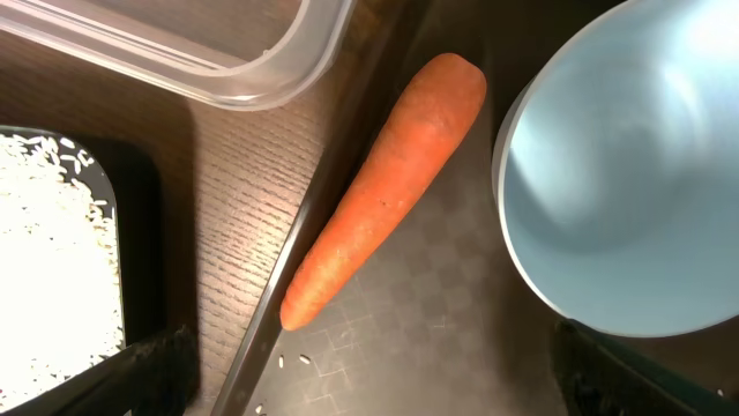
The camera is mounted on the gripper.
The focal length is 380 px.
Is the light-blue cup at (617, 155) left or right of the robot hand? -> Right
How far away is the short orange carrot at (430, 121) from the hand's fingertips? -> Approx. 0.081 metres
distance camera the light-blue cup at (617, 155) -> Approx. 0.169 metres
Up or down, and how much, to bring the fingers in line with the light-blue cup at (617, 155) in the wrist camera picture? -> Up: 0.020 metres
